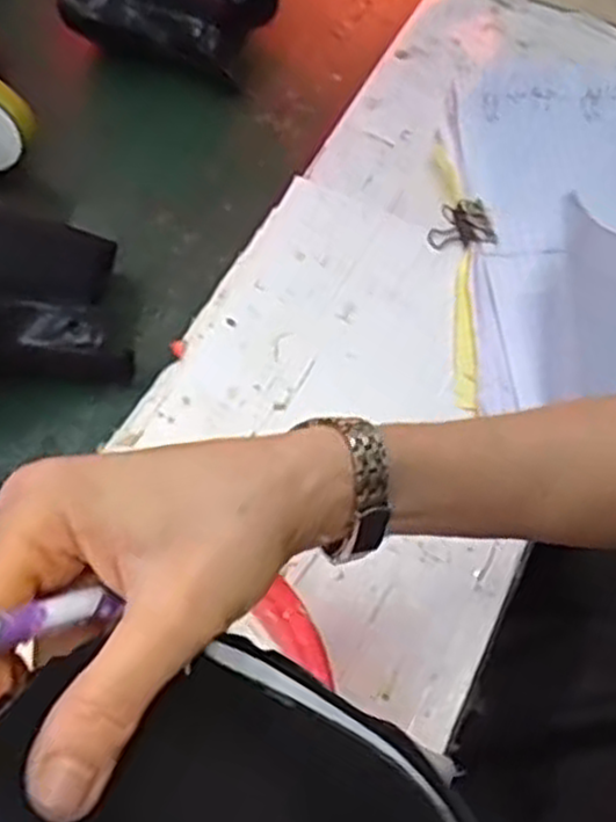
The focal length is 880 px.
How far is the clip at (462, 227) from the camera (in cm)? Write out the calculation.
Edge pixels: (426, 237), (497, 237)
Real size ≈ 4.7 cm
Size in the image = 497 − 426 = 71 px
Depth = focal length × real size / size in the image = 880 × 4.7 / 71 = 58.3 cm
